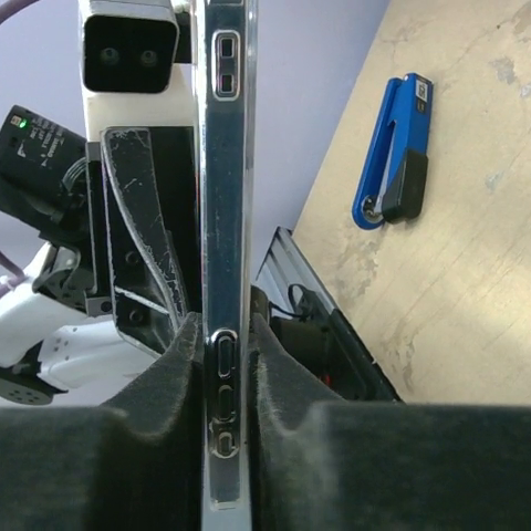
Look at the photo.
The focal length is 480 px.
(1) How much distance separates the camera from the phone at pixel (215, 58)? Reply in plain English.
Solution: It's about 8.5 cm away.
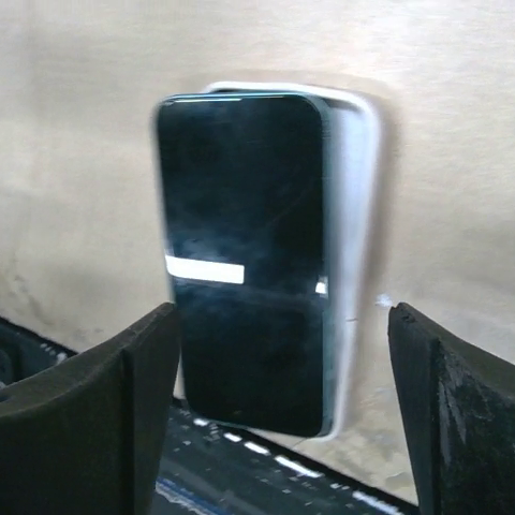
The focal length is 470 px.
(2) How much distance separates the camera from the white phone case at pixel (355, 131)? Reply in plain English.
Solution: It's about 16.8 cm away.
